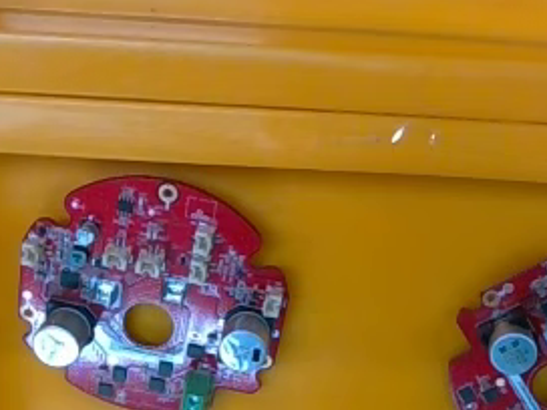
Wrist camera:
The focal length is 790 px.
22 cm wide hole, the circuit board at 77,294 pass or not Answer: Yes.
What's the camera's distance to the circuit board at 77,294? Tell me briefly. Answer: The circuit board at 77,294 sits about 27.2 cm away.
